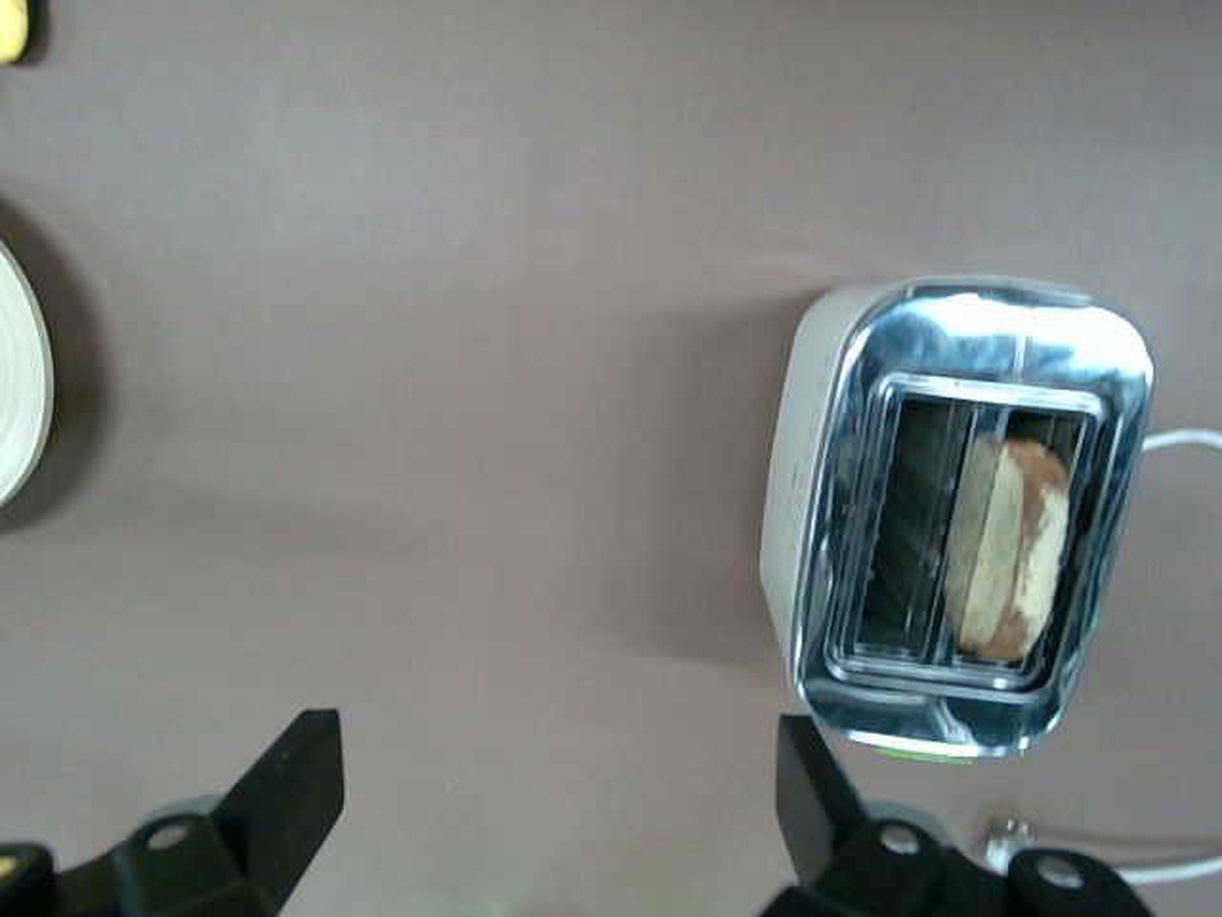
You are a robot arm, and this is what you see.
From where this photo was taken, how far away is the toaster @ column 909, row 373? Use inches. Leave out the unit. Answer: 14
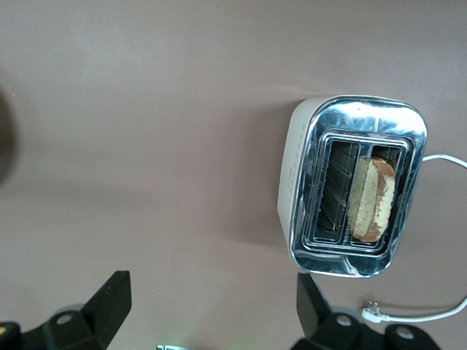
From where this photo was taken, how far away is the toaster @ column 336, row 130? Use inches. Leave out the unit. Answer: 14
